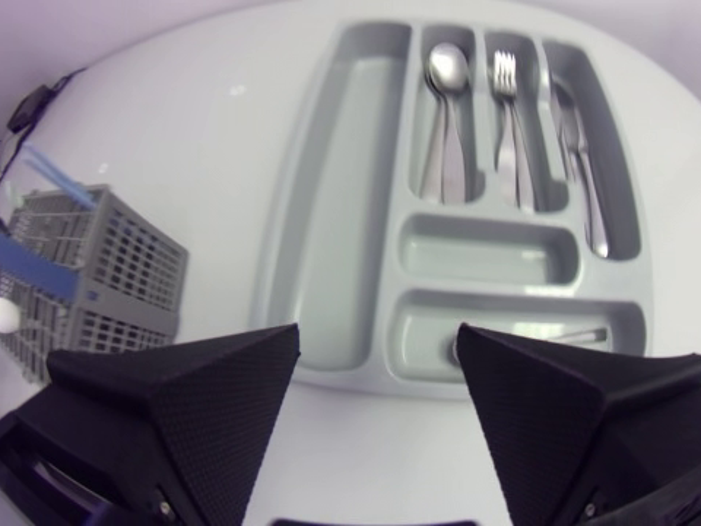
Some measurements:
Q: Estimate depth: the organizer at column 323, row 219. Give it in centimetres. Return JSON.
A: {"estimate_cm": 27.4}
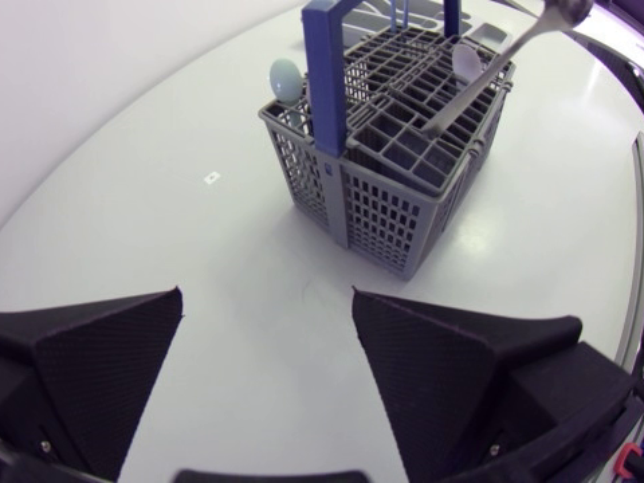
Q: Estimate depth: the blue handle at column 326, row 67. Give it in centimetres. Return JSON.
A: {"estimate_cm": 13.0}
